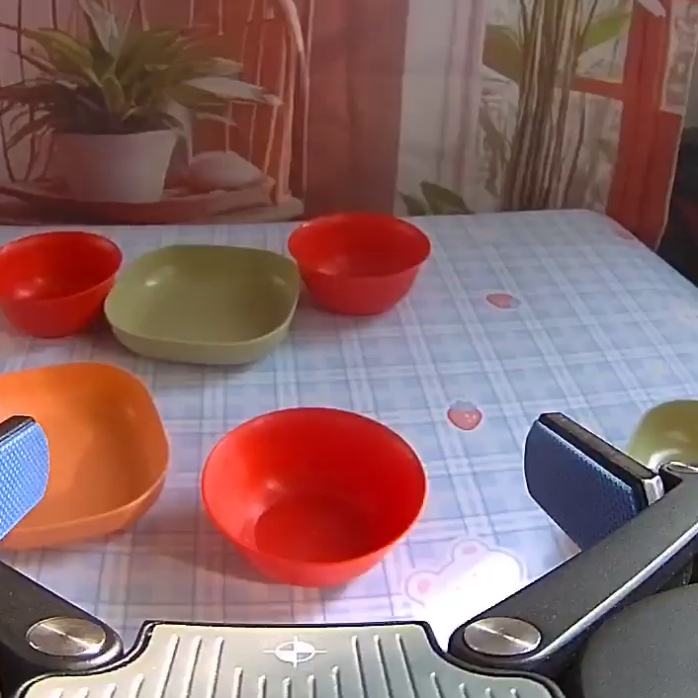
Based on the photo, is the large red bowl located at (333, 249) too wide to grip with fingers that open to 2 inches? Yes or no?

Yes

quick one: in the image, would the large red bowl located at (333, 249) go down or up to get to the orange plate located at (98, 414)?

down

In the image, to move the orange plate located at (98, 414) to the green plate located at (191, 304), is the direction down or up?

up

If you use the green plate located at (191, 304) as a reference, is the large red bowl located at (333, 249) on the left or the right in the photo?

right

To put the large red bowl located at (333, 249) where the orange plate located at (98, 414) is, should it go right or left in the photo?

left

